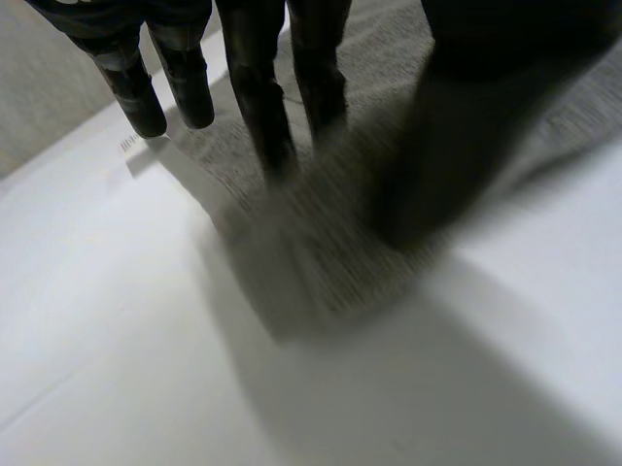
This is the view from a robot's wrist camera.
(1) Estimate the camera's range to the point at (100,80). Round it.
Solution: 0.59 m
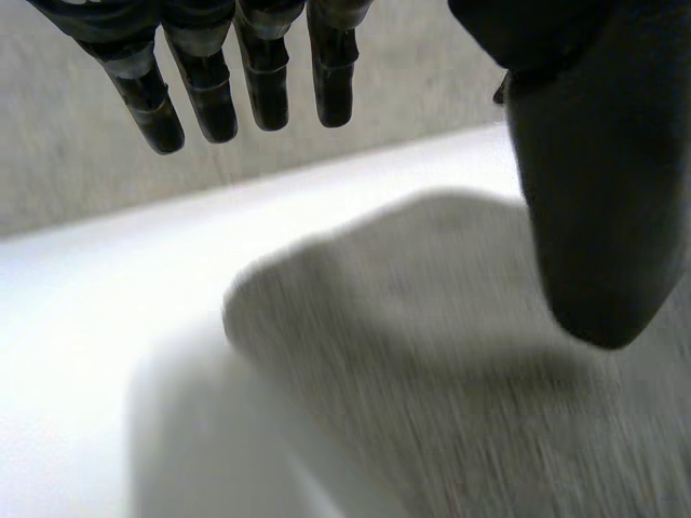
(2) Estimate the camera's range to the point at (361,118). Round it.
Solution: 0.75 m
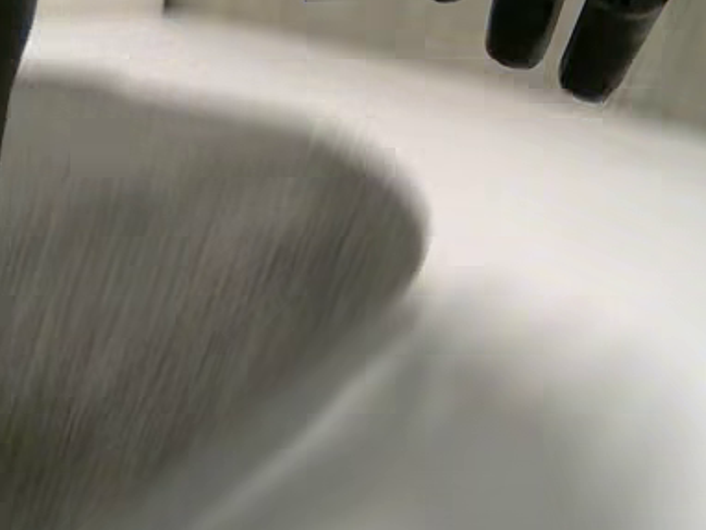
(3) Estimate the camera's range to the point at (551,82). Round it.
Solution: 0.67 m
